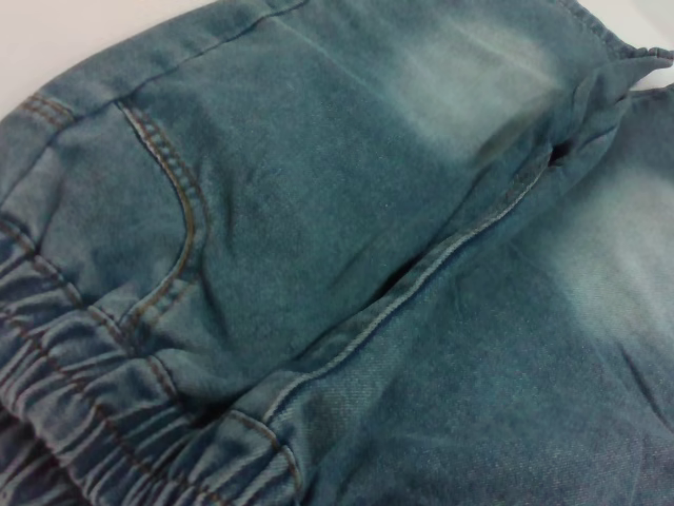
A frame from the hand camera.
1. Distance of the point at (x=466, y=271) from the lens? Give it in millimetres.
I'd estimate 309 mm.
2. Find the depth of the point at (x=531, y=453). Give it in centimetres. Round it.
Approximately 27 cm.
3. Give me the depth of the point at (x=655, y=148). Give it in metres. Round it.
That's 0.42 m.
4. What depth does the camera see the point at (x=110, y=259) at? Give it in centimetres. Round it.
Approximately 24 cm.
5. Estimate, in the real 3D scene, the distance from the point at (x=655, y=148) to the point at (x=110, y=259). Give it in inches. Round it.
Best guess: 14 in.
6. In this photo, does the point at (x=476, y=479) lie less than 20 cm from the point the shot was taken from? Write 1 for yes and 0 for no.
0
